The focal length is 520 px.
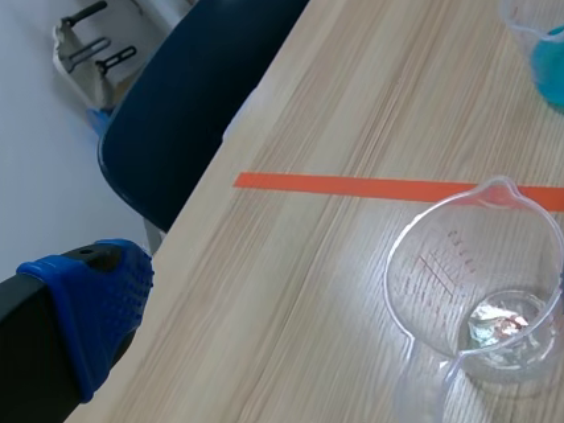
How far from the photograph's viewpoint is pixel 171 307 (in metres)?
0.513

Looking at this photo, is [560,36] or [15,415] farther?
[560,36]

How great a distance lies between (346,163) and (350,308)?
155 mm

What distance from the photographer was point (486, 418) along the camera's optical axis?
11.36 inches

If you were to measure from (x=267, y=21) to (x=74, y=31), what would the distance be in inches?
79.12

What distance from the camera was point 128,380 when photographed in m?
0.485

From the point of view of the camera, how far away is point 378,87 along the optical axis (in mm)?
530

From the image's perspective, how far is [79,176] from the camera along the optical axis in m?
1.726

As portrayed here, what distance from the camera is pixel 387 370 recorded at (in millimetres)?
343

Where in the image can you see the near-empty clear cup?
[477,296]

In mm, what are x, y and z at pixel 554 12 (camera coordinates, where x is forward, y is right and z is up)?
(392, 209, 153)

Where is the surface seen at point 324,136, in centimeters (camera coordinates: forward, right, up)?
(53.3, 4.3, 7.6)

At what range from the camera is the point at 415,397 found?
25.0 centimetres

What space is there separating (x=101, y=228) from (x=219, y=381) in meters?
1.286

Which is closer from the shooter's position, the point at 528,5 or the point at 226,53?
the point at 528,5

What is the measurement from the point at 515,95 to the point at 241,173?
0.290m

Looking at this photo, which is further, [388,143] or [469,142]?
[388,143]

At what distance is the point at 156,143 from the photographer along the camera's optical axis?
676 mm
